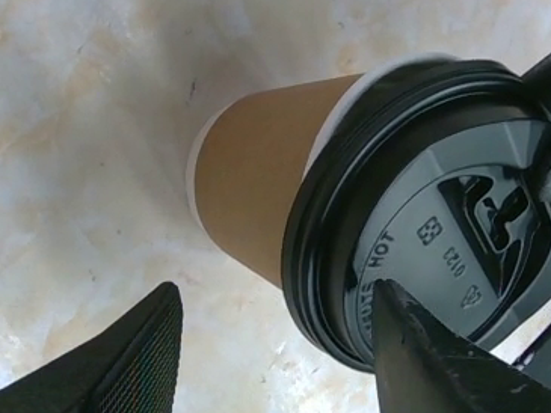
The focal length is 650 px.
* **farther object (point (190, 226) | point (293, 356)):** point (293, 356)
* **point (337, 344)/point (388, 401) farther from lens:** point (337, 344)
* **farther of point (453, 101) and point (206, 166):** point (206, 166)
